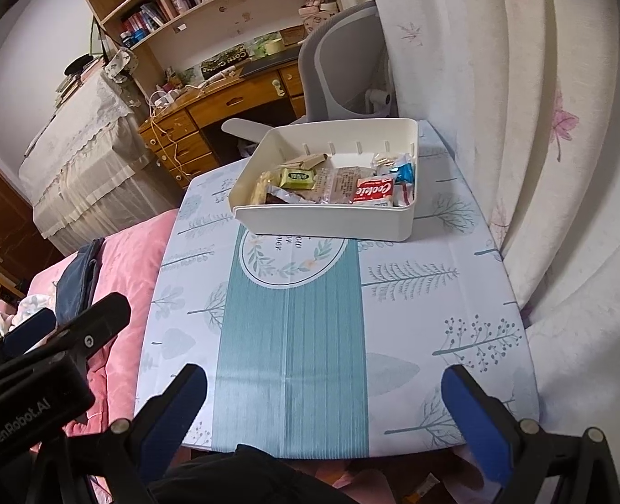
**What's the z-distance of the spot at <332, 228> from the camera, in millimetres? Digits only.**
431

**The green packet seen at <298, 178> is how far from the camera, in millimetres? Digits only.**
491

**In this picture, how far from the camera is the red cookie pack seen at <374, 191>, in millimetres? Digits only.**
389

**what is distance between the spot at <349, 242> and the red cookie pack seen at <374, 191>
I need it in millimetres. Digits only.**
97

**Out of the spot at <117, 349> and the spot at <295, 208>, which is closer in?**
spot at <295, 208>

**whats closer to the camera the spot at <349, 242> or the spot at <487, 130>**
spot at <487, 130>

**Quick sanity check: the white plastic bin seen at <323, 224> more than 200 mm out from the camera? (yes/no)**
yes

